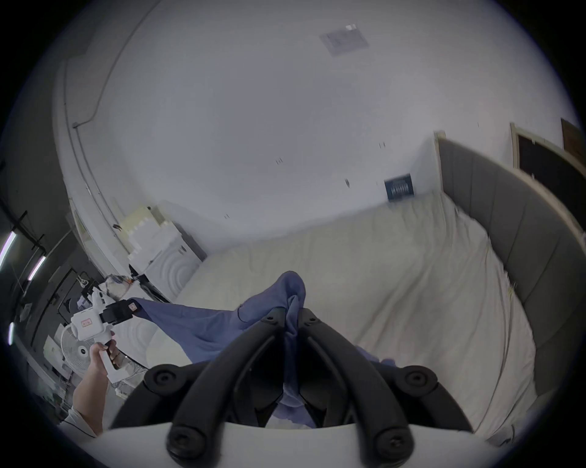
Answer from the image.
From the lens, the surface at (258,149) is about 99 cm away.
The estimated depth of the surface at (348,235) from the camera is 97 cm.
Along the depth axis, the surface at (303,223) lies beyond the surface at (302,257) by 22 cm.
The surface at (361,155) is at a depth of 86 cm.
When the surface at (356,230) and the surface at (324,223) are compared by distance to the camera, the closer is the surface at (356,230).
